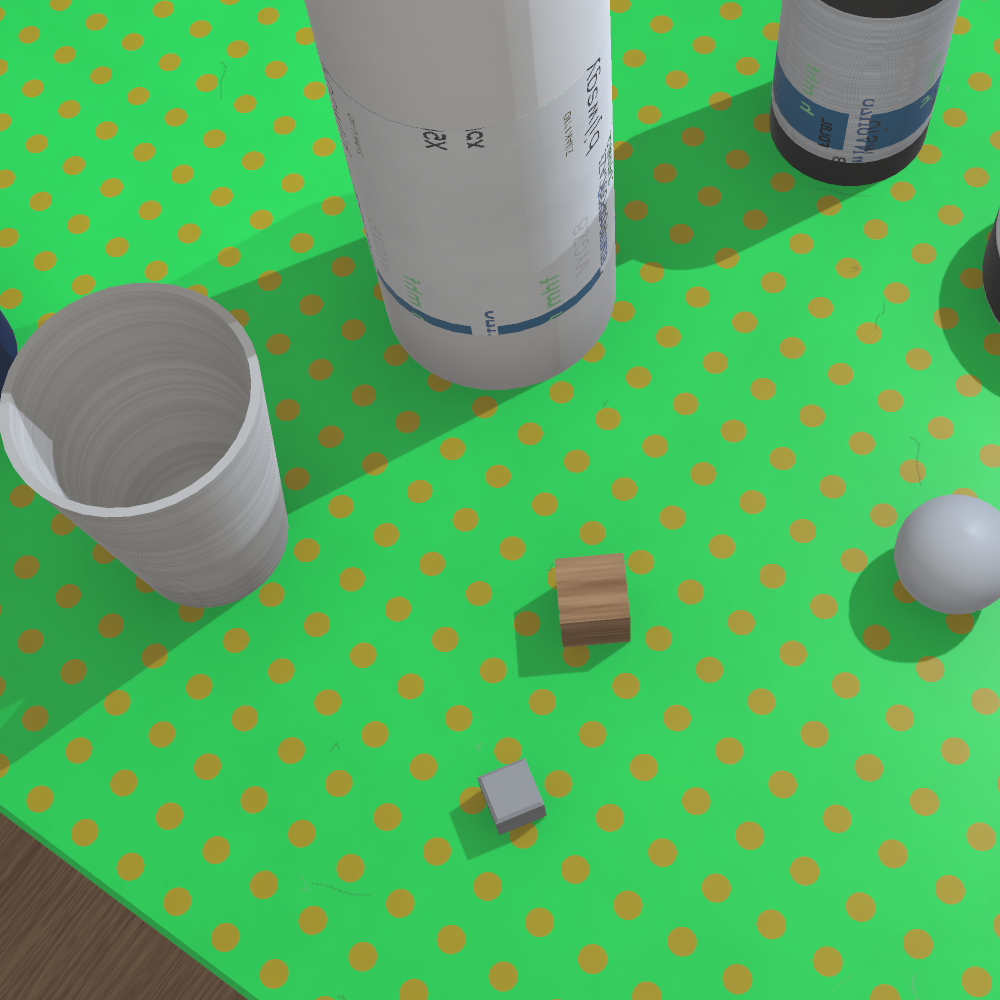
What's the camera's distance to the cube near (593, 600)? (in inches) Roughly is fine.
22 in

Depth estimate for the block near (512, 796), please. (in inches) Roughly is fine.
21 in

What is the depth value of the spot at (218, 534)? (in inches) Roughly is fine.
21 in

